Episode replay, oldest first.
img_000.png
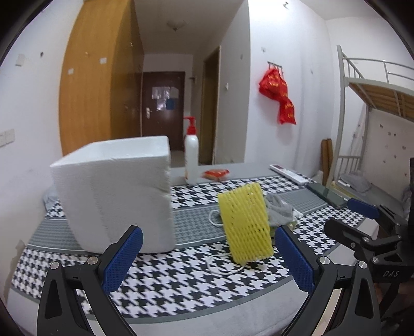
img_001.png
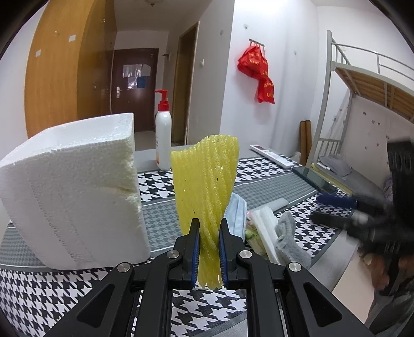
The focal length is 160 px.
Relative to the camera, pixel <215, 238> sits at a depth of ten centimetres.
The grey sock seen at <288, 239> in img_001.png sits sixteen centimetres from the camera.
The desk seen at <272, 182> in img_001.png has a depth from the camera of forty centimetres.
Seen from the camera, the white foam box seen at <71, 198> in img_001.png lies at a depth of ten centimetres.
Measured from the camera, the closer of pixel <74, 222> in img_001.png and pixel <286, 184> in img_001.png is pixel <74, 222> in img_001.png.
